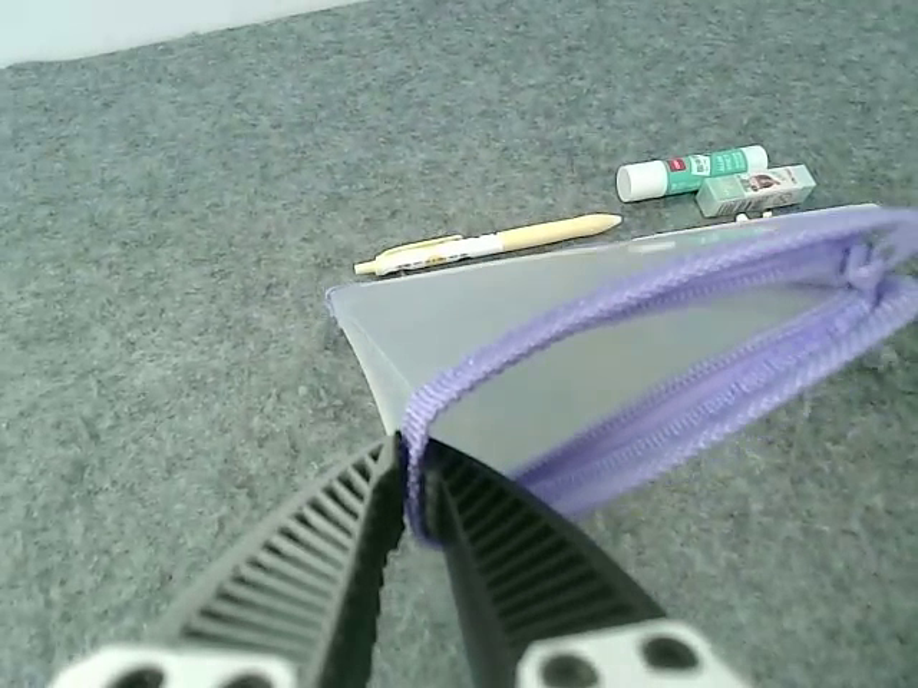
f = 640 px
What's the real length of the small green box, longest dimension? It comes to about 0.062 meters.
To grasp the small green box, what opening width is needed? My estimate is 0.020 meters.
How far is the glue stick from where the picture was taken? The camera is 0.352 meters from the glue stick.
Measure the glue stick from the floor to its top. It's 0.016 meters tall.
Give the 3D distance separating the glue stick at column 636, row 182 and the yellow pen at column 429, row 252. ~0.120 meters
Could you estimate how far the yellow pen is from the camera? The camera is 0.333 meters from the yellow pen.
